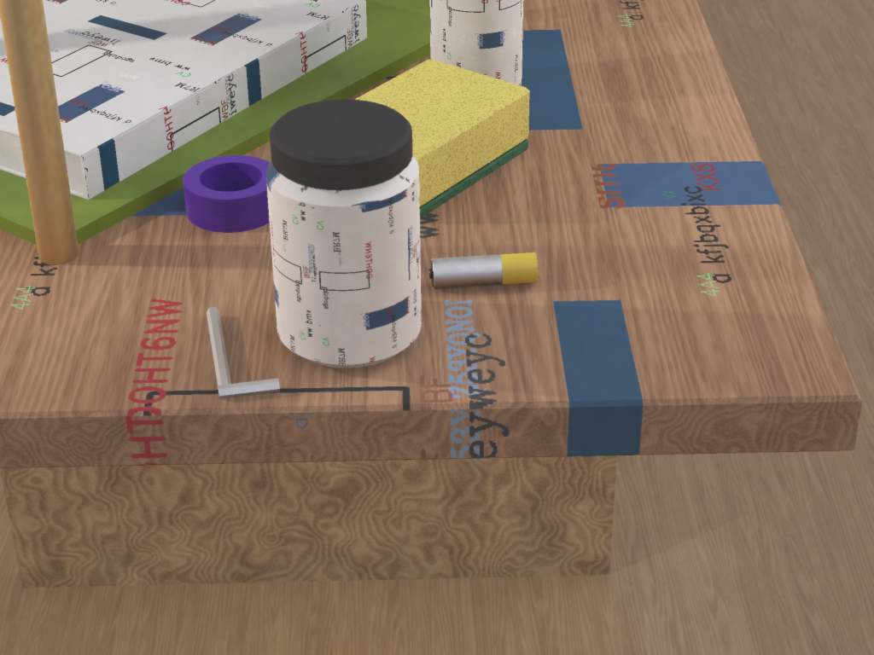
the battery seen at [484, 270] distance from viewpoint: 78.3cm
Euclidean distance the battery seen at [484, 270] to the jar seen at [345, 232]: 11.2cm
Distance (the spot at [226, 324], the hex key seen at [223, 366]): 4.2cm
